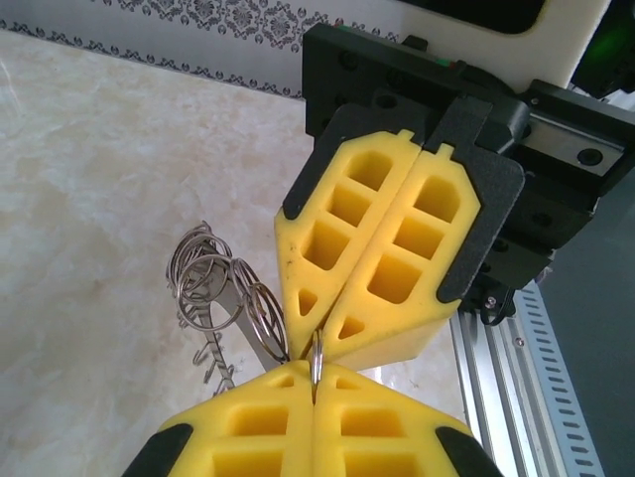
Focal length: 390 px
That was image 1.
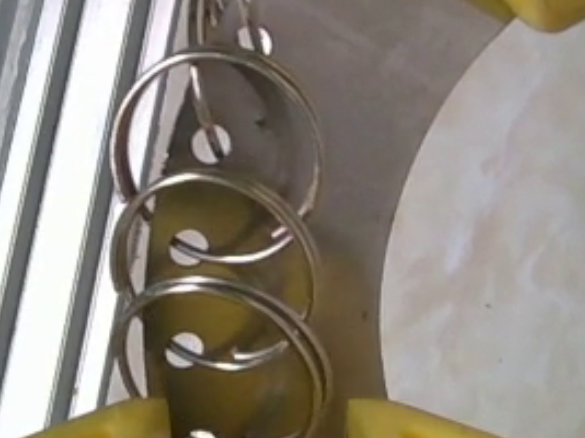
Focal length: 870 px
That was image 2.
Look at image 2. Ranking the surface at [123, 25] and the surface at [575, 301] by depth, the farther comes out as the surface at [123, 25].
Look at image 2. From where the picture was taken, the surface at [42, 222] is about 32 cm away.
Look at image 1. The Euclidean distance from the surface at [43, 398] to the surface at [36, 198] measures 21 cm.
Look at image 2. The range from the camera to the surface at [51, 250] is 32 cm.
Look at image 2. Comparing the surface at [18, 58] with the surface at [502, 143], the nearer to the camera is the surface at [502, 143].
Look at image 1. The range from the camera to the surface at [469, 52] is 11 cm.
